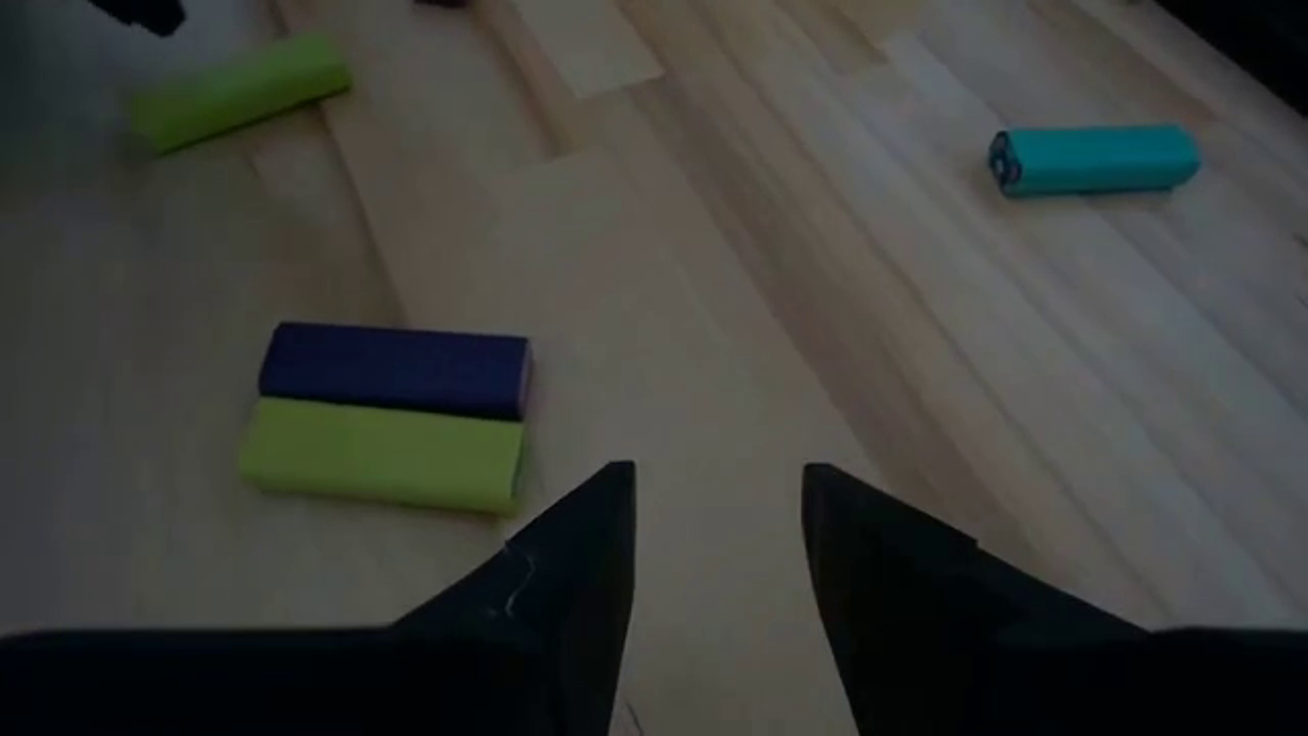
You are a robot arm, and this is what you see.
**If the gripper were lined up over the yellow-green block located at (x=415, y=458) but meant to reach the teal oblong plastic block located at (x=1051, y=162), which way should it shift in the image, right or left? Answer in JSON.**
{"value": "right"}

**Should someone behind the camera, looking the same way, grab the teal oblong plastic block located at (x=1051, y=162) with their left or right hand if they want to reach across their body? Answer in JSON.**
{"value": "left"}

